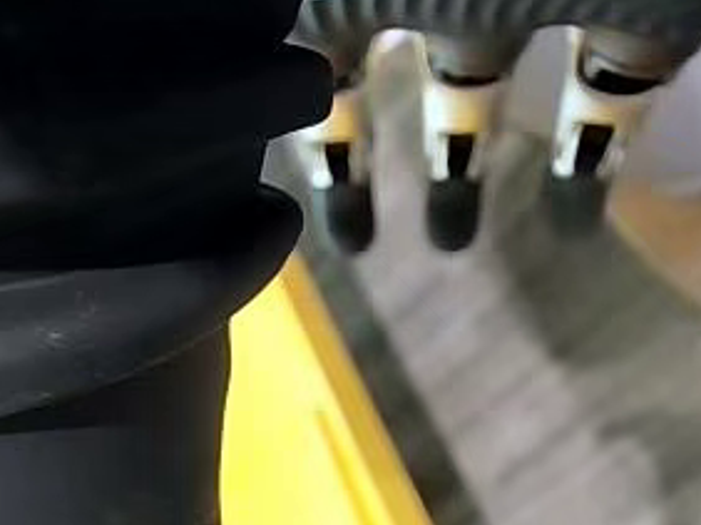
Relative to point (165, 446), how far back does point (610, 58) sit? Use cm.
6.8
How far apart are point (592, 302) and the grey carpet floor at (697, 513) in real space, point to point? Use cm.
17.3
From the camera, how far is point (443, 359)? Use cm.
66.0
